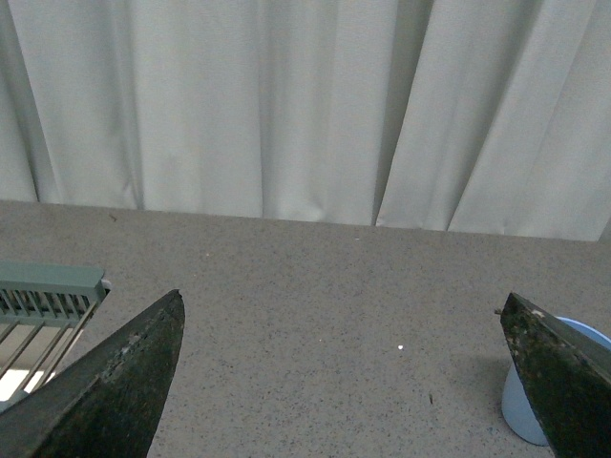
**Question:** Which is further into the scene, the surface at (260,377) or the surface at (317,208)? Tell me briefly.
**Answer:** It would be the surface at (317,208).

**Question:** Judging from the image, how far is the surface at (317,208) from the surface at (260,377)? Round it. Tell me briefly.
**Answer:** About 33 cm, straight-line.

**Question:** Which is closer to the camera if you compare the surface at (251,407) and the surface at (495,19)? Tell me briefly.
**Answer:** The surface at (251,407) is the nearer one.

